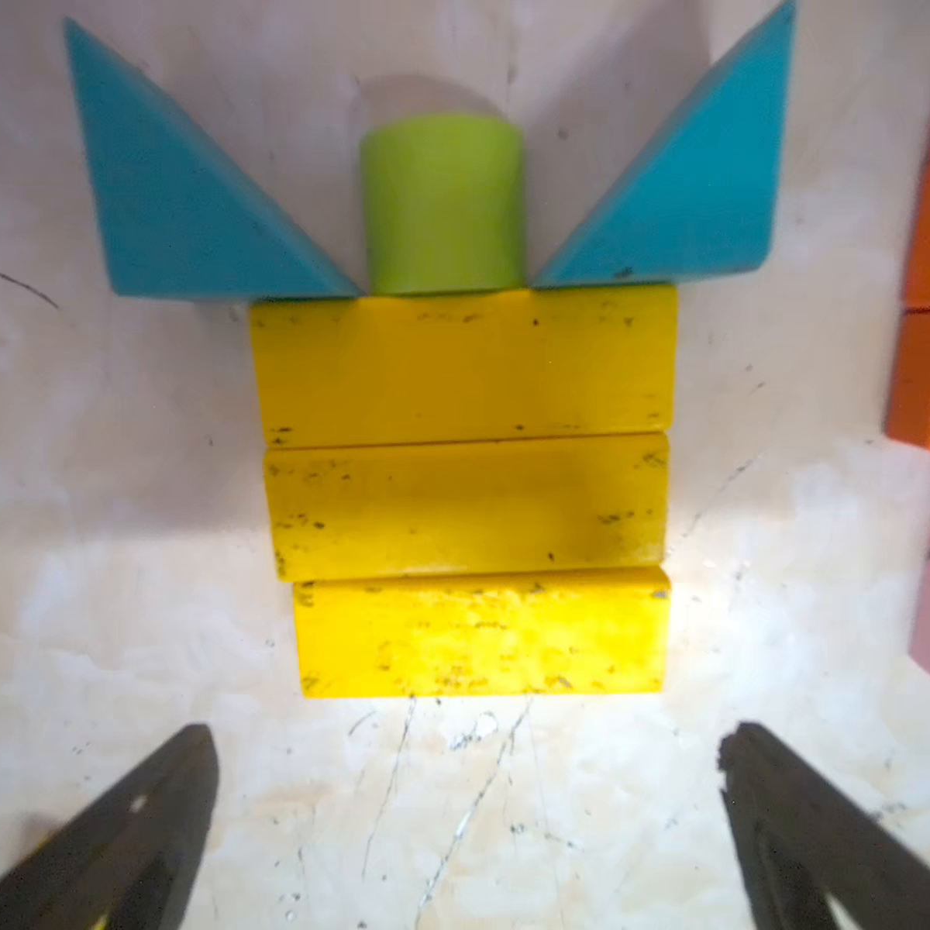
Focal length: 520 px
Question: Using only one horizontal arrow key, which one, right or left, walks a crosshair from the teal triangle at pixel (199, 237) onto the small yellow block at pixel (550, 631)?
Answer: right

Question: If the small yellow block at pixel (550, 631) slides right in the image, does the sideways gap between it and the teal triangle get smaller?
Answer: no

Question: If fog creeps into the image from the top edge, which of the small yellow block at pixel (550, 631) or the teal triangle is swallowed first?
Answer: the teal triangle

